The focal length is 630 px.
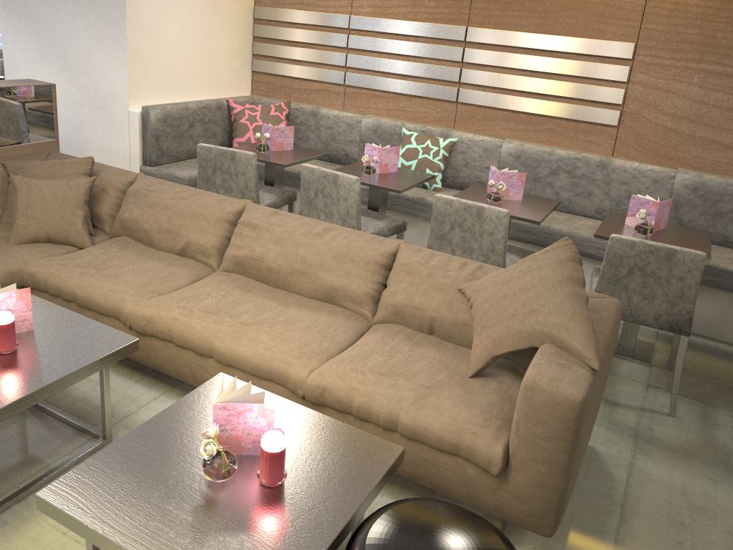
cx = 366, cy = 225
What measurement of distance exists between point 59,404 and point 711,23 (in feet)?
12.6

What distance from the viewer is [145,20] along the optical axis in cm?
409

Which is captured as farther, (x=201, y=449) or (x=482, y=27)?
(x=482, y=27)

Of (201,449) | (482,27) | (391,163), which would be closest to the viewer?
(201,449)

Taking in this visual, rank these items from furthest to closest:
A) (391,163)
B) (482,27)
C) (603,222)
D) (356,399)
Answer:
(482,27)
(391,163)
(603,222)
(356,399)

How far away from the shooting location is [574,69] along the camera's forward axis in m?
3.99

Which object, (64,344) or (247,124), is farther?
(247,124)

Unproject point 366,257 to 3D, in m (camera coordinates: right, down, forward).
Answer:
(0.00, 0.13, 2.57)

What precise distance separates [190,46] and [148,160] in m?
0.92

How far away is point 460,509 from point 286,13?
414 cm

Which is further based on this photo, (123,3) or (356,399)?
(123,3)

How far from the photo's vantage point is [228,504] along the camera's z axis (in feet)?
4.94

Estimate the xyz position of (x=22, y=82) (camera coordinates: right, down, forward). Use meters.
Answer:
(-1.93, -0.80, 3.55)

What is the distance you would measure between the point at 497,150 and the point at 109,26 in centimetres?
262

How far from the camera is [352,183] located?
3.22m

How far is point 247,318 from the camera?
2.43 metres

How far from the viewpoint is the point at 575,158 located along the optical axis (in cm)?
396

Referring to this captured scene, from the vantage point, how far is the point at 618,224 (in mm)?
3222

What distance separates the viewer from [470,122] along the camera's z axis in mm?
4407

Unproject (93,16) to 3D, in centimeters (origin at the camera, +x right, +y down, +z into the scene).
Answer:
(-176, -134, 408)

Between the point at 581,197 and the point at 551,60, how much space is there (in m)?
0.89

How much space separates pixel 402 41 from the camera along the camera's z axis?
448cm

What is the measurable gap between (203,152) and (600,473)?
2573 mm
